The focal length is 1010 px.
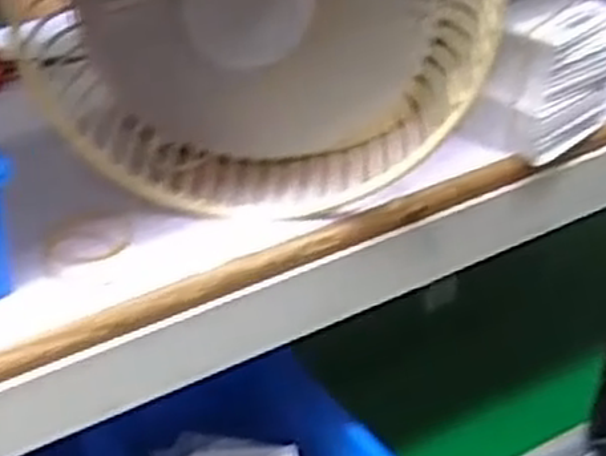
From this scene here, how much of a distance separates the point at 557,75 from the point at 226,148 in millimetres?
157

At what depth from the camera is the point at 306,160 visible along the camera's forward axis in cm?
48.3

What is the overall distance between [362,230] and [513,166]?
0.091 metres

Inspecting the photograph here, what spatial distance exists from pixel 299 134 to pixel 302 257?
2.50 inches

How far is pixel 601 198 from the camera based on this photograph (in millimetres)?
569

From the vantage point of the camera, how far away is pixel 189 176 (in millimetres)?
472

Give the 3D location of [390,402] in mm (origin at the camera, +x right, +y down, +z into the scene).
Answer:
(88, 179, 1061)

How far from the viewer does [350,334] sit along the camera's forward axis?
41.90 inches

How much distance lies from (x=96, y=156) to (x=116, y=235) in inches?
1.45

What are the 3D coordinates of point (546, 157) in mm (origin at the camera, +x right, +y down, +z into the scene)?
(116, -34, 506)

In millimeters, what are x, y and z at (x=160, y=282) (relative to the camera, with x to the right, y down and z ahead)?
(-60, 23, 423)

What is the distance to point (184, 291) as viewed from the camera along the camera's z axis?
42.7 cm

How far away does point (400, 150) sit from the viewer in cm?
45.9

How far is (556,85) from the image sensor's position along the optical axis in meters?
0.485

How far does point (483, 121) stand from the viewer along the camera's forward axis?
1.634 ft

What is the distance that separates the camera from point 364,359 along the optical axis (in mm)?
1066

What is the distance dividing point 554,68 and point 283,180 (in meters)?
0.134

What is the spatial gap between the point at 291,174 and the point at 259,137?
0.025m
